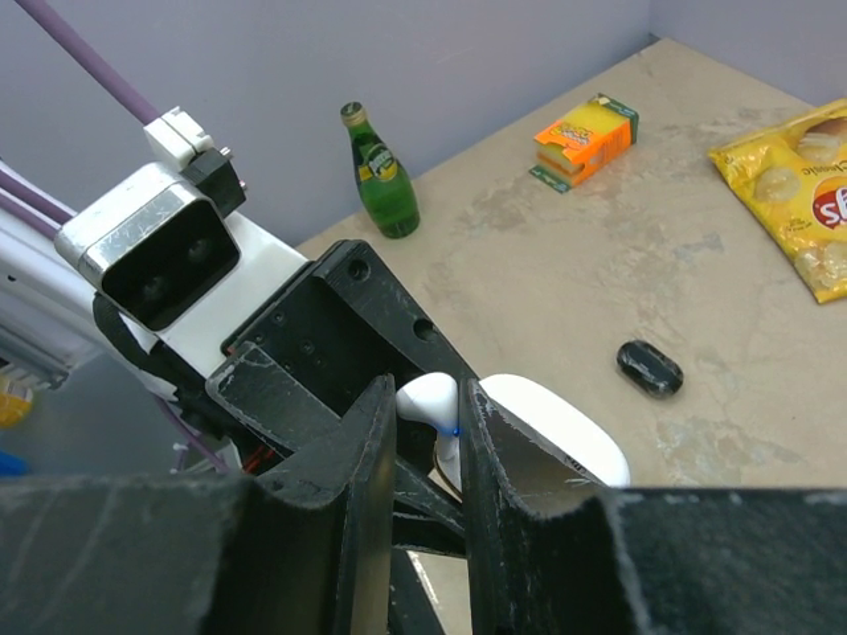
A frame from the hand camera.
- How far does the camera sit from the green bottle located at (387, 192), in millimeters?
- Roughly 648 mm.
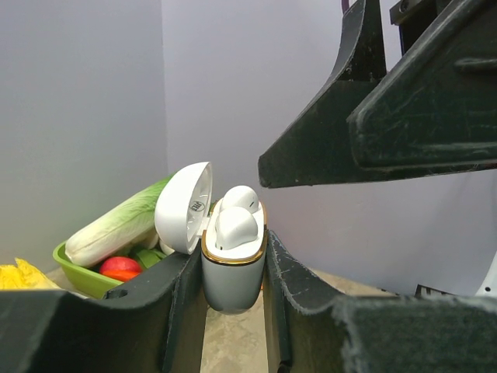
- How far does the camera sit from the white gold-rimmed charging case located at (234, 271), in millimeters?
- Roughly 97 mm.
